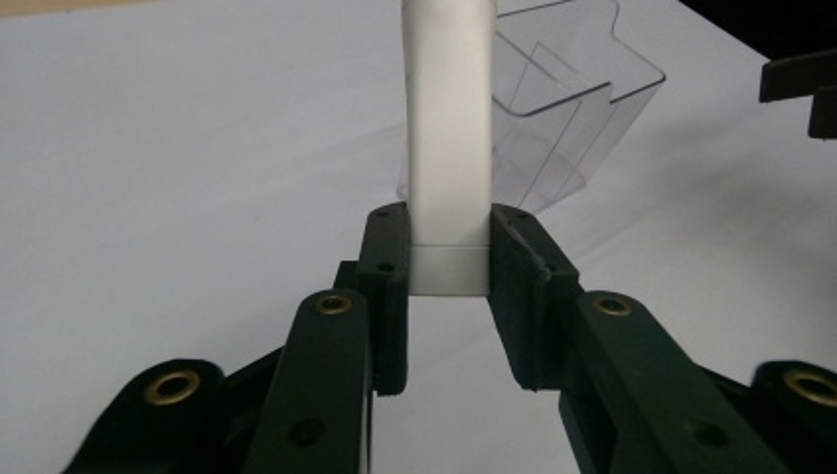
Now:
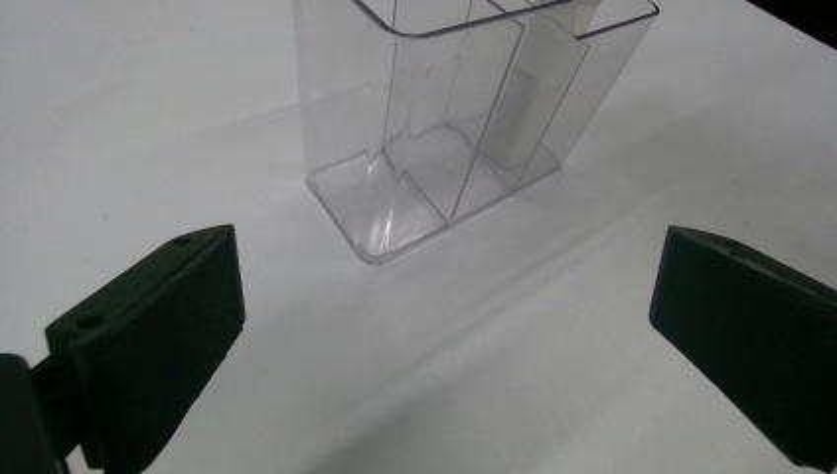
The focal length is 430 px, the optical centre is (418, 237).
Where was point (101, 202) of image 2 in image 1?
[254, 207]
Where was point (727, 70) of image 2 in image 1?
[718, 101]
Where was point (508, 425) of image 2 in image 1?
hidden
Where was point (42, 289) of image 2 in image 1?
[228, 269]
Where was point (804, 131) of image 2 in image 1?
[778, 156]
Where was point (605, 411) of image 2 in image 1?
hidden
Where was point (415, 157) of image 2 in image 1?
[501, 183]
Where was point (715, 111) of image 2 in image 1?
[707, 138]
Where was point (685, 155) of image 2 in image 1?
[682, 175]
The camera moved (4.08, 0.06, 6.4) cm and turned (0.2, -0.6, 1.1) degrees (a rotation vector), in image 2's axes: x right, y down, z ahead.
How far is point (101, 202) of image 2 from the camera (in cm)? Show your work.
Match in image 1: (254, 207)
Lens distortion: small
With the camera's turn undone = (254, 207) rotated by (-0.2, 0.6, -1.1) degrees = (259, 212)
Disparity in x = 259 - 101 = 158 px
Pixels from centre = 259 - 418 = -159 px
Depth = (focal length * move right - pixels from centre * move ahead) / disparity = (430 * 4.08 - (-159) * 6.4) / 158 = (1754.4 - (-1017.6)) / 158 = 2772 / 158 = 17.5 cm
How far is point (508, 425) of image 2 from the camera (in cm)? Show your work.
Match in image 1: hidden, so can't triangulate
Depth by eye ≈ 15.1 cm
